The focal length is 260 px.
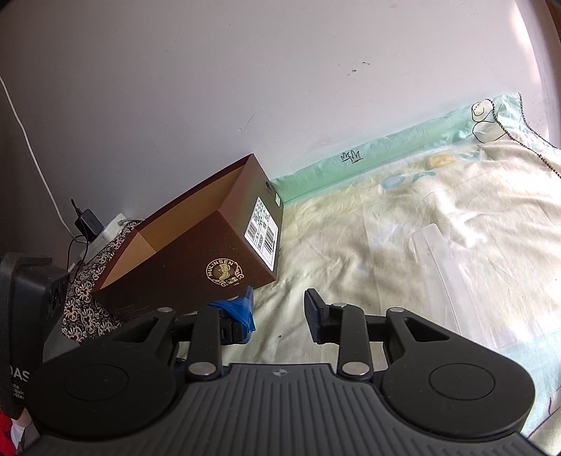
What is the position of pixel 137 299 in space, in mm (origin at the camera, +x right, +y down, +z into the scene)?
(-208, 103, 330)

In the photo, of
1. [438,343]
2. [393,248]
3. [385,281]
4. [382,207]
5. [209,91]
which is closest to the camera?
[438,343]

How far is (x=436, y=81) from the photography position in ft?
0.976

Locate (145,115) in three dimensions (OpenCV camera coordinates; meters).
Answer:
(-0.256, -0.214, 0.416)

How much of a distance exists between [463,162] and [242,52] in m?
0.359

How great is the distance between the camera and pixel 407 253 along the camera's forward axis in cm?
24.0

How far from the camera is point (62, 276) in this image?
130mm

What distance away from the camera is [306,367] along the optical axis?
5.6 centimetres

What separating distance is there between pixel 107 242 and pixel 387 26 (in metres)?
0.676

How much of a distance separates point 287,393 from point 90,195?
2.419ft

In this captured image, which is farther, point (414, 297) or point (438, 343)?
point (414, 297)

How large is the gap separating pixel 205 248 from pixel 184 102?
0.278 meters

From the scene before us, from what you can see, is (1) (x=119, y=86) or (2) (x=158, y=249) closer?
(1) (x=119, y=86)

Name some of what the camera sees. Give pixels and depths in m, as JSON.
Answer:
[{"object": "patterned cloth", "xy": [91, 298], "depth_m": 0.377}, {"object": "white wall", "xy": [245, 88], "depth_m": 0.366}]

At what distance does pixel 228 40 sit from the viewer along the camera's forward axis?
32.1 cm

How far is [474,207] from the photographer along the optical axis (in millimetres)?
227

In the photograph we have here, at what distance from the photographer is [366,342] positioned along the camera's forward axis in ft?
0.221

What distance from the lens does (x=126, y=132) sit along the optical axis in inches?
17.38
